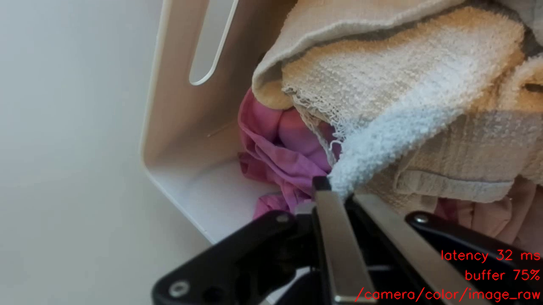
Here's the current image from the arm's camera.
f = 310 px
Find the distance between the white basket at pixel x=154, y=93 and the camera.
249 millimetres
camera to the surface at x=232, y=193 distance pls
330 millimetres
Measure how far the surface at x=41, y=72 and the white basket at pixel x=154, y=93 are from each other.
256 millimetres
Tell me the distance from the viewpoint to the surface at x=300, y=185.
255 millimetres
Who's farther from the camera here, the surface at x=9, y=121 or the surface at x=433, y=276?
The surface at x=9, y=121
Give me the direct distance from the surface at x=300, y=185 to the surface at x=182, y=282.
178 millimetres
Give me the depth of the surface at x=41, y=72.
398 millimetres
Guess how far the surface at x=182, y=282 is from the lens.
83 millimetres
